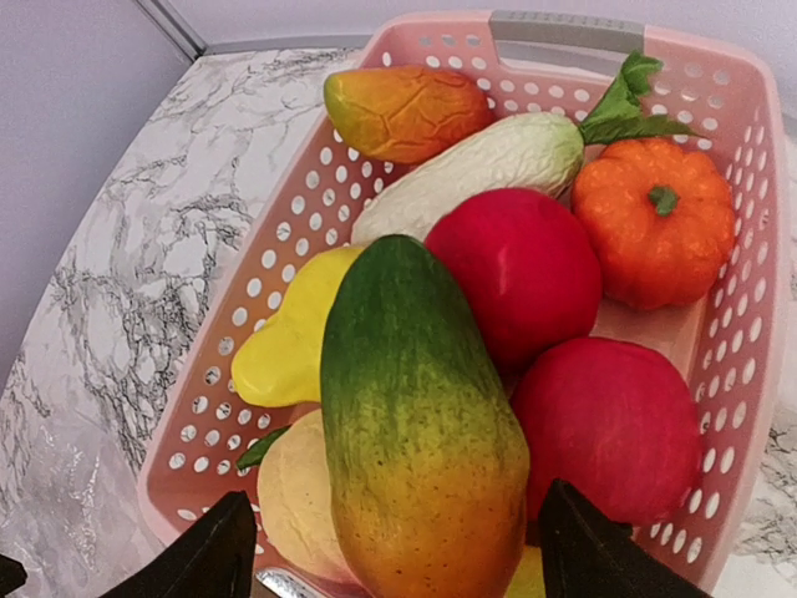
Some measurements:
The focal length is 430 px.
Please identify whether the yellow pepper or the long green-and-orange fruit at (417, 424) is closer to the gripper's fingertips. The long green-and-orange fruit.
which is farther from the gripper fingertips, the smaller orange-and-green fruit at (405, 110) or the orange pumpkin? The smaller orange-and-green fruit.
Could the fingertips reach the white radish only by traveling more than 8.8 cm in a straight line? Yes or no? Yes.
